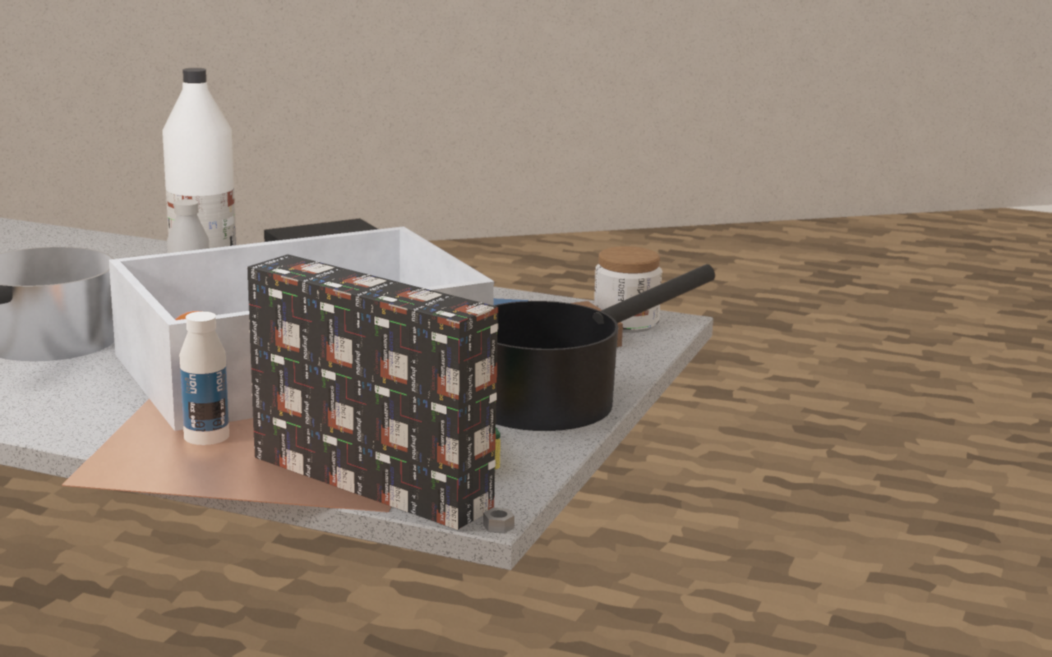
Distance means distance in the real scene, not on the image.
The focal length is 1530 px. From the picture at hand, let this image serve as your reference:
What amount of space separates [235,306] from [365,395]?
0.50 m

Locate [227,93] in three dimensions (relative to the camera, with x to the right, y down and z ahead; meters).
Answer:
(-0.938, -0.740, 4.796)

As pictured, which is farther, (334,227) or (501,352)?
(334,227)

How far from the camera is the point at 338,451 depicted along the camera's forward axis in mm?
1494

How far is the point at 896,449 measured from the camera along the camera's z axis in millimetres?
3547

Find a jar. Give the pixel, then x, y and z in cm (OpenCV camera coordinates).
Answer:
(628, 281), at (13.0, -6.0, 194.5)

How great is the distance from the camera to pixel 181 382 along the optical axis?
1.59 metres

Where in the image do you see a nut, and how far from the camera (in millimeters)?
(498, 520), 1420 millimeters

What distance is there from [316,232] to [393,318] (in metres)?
0.68

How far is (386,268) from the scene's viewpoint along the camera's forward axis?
197.6 cm

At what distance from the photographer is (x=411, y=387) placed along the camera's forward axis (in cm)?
141.3

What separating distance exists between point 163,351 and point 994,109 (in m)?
4.57

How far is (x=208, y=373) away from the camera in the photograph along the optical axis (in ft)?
5.17

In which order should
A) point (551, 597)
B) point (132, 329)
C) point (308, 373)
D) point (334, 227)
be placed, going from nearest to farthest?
point (308, 373) → point (132, 329) → point (334, 227) → point (551, 597)

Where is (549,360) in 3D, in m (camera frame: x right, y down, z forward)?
(0.025, 0.035, 1.629)

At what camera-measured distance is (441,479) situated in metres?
1.42

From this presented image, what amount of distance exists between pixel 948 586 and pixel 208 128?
1.73 meters

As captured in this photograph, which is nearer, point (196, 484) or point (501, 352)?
point (196, 484)

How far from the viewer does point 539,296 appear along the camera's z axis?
2.11 metres
